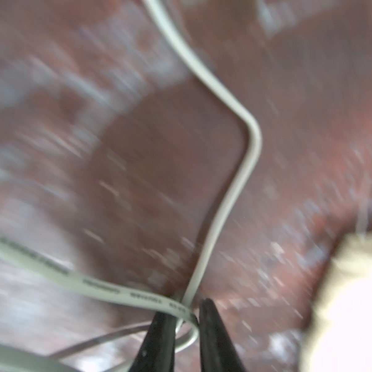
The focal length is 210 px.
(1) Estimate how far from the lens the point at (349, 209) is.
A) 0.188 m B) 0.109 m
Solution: B
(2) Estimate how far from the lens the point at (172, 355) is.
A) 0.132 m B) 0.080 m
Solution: B
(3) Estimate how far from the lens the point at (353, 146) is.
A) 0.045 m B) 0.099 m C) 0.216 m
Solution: B
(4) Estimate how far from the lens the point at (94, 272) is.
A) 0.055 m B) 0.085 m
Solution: B
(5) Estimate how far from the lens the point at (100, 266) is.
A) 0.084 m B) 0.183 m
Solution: A
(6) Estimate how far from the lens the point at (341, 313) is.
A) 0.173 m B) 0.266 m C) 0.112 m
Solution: C
